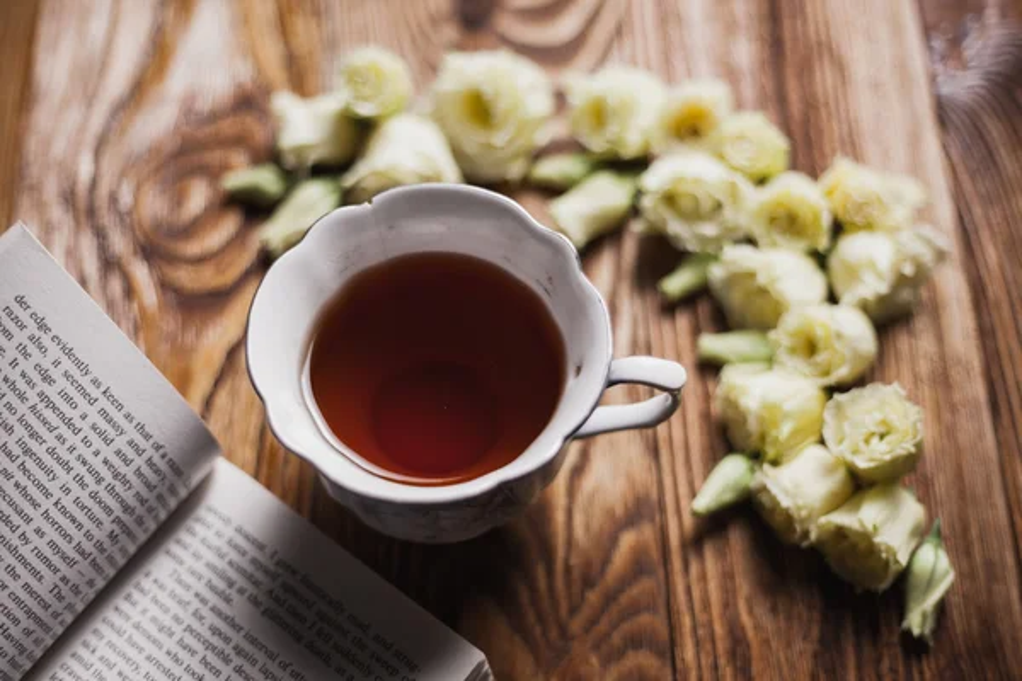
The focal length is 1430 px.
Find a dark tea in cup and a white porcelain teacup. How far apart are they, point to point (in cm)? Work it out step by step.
Dark tea in cup: pixel (435, 368), depth ≈ 41.3 cm
White porcelain teacup: pixel (455, 235), depth ≈ 39.6 cm
Offset in the image plane ≈ 3.8 cm
Depth offset = 41.3 - 39.6 = 1.7 cm
Total distance = sqrt(offset in the image plane^2 + depth offset^2) = sqrt(3.8^2 + 1.7^2) = 4.2 cm
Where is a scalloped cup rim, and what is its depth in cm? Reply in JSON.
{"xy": [399, 489], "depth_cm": 35.7}
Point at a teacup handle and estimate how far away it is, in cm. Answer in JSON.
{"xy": [641, 409], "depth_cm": 37.9}
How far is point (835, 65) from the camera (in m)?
0.48
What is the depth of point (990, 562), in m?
0.42
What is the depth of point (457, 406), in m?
0.41
